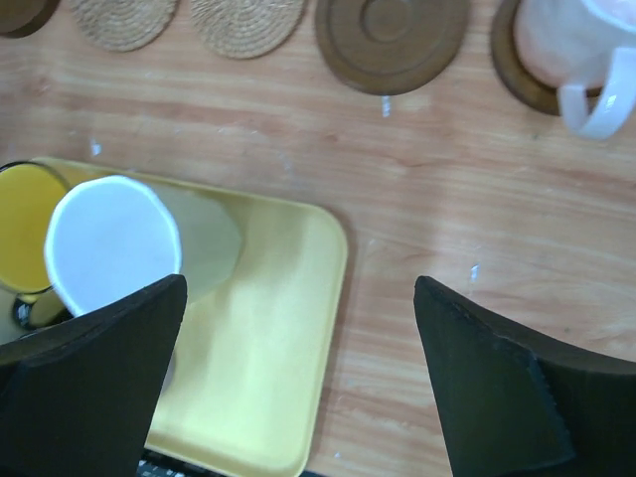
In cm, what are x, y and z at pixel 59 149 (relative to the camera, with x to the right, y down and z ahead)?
(-23.2, -7.8, 34.6)

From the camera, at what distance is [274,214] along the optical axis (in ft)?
0.991

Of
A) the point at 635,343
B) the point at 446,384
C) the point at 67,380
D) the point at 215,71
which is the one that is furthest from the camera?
the point at 215,71

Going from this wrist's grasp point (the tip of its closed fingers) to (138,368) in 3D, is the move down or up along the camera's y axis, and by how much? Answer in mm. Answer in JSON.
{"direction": "down", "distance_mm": 19}

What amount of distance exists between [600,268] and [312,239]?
7.85 inches

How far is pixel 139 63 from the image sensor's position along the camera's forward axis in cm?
32.8

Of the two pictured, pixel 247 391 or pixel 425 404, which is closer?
pixel 425 404

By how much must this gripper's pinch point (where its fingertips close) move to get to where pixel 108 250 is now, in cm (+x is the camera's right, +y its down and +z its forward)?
(-11.2, -1.1, 7.2)

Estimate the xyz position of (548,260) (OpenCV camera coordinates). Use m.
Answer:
(0.161, 0.017, 0.265)

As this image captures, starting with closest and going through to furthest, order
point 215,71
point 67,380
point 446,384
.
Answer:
point 67,380
point 446,384
point 215,71

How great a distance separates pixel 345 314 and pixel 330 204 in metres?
0.085

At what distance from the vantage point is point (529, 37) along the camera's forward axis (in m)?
0.229

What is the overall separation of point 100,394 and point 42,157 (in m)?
0.344

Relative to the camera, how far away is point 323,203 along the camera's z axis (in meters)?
0.297

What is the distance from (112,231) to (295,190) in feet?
0.440

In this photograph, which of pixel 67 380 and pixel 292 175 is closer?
pixel 67 380

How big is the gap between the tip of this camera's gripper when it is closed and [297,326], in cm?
15.9

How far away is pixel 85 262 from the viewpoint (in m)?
0.220

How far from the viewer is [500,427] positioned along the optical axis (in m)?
0.083

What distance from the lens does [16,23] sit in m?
0.342

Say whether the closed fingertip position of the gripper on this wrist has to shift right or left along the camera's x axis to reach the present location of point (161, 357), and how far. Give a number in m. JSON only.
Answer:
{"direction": "left", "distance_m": 0.045}

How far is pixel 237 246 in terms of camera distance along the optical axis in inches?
11.72

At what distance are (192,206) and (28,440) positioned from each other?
0.585 ft

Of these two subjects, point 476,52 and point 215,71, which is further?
point 215,71

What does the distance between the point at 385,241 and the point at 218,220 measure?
122mm

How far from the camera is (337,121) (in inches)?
11.56

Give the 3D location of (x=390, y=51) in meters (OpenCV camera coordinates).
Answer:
(0.054, -0.133, 0.276)
